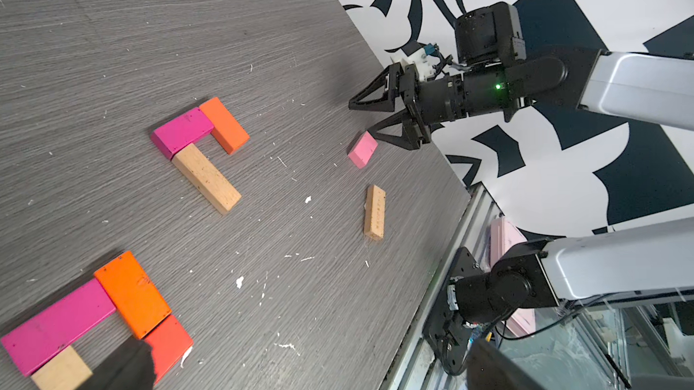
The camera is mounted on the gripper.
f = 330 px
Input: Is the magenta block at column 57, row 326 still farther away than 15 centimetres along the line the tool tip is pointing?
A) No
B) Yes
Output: A
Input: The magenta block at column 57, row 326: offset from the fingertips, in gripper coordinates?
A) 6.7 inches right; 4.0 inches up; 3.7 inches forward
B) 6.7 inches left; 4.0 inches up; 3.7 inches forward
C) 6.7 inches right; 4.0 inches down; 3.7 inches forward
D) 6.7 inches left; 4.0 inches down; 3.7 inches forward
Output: D
